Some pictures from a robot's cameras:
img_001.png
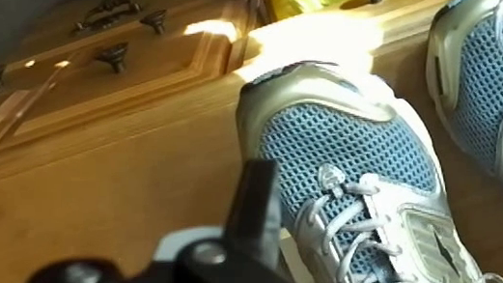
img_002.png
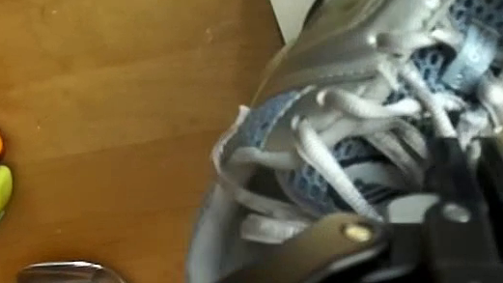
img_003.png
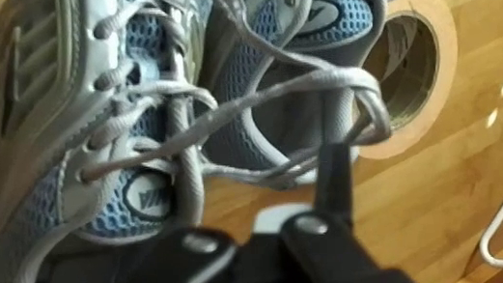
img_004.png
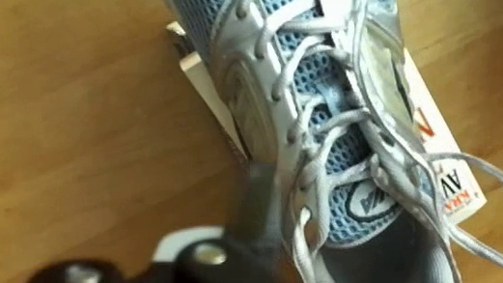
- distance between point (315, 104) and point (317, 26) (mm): 31
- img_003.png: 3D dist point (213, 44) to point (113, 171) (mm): 102
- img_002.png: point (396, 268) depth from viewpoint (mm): 120
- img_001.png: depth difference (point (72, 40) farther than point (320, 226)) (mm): 452
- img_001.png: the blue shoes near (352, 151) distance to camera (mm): 390
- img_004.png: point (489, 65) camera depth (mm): 441
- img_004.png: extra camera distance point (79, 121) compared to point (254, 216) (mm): 275
